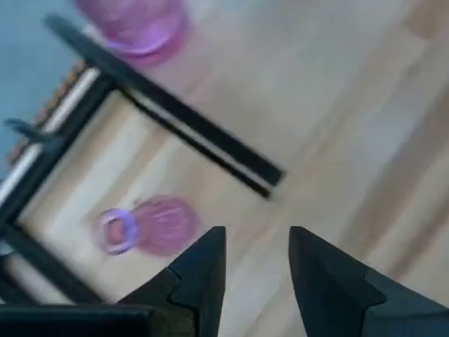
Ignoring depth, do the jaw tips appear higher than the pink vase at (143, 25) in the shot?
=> No.
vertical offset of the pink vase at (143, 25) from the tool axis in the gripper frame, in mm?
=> 80 mm up.
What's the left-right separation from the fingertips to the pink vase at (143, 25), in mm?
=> 67 mm to the left.
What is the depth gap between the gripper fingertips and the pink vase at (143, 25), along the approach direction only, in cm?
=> 13.4 cm.
